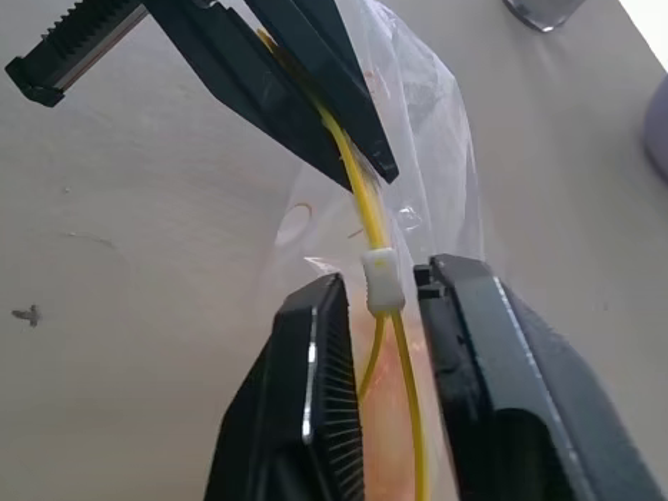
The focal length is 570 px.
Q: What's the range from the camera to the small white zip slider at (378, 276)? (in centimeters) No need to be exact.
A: Roughly 10 cm.
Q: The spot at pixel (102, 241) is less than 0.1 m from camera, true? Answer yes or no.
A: No.
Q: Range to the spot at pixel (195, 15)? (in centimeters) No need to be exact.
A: Roughly 13 cm.
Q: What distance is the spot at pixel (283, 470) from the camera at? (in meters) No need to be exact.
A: Roughly 0.06 m.
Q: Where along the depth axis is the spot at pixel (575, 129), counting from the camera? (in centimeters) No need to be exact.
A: Roughly 42 cm.
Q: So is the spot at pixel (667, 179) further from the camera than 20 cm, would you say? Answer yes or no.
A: Yes.
